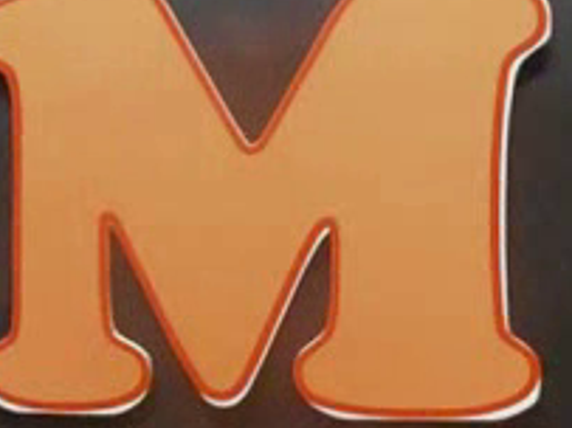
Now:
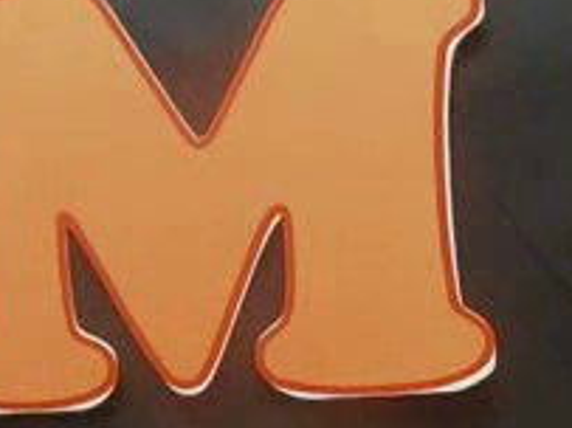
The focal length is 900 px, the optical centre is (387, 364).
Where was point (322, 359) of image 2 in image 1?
[361, 378]
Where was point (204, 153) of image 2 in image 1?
[255, 160]
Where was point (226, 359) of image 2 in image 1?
[263, 372]
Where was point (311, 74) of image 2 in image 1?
[369, 85]
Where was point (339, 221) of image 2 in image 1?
[388, 237]
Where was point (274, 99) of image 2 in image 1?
[330, 109]
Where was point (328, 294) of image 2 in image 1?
[372, 312]
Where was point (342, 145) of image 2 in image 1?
[396, 159]
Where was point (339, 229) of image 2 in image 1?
[388, 246]
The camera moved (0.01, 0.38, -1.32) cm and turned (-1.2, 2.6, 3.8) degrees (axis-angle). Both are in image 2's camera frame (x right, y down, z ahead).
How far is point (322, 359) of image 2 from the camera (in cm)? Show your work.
Same point in image 1: (361, 378)
Lens distortion: small
Without the rotation = (361, 378) rotated by (1.2, -2.6, -3.8) degrees = (320, 362)
Parallax in y = 362 - 359 = 3 px, too small to triangulate
Depth ≈ 55.3 cm
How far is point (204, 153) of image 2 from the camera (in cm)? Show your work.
Same point in image 1: (255, 160)
Lens distortion: too large to triangulate
Depth ≈ 52.2 cm
